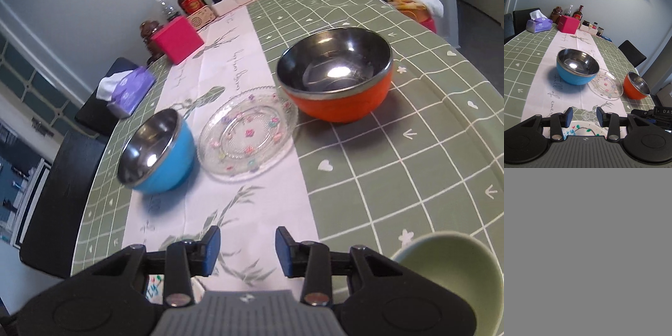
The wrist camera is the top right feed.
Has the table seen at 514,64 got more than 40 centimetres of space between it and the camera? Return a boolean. false
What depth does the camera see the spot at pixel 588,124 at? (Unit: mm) 195 millimetres
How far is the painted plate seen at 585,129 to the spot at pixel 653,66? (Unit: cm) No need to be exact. 283 centimetres
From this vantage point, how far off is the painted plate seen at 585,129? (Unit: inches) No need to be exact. 7 inches
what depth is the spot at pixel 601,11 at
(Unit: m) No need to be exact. 0.80 metres
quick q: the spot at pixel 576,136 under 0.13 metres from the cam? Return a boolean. true
